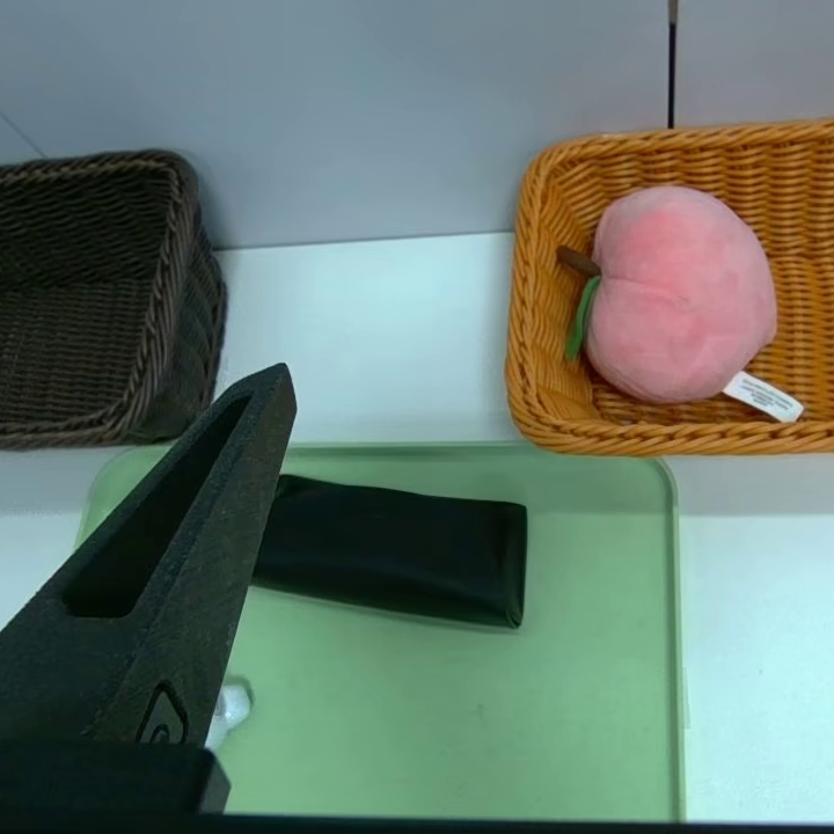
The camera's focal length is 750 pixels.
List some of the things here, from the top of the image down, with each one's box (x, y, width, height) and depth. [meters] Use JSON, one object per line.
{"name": "pink plush peach", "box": [586, 186, 191, 217], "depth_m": 0.382}
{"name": "green tray", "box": [80, 445, 602, 376], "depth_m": 0.403}
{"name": "black pouch", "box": [254, 475, 273, 153], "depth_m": 0.415}
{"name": "white plastic object", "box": [205, 681, 48, 70], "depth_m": 0.424}

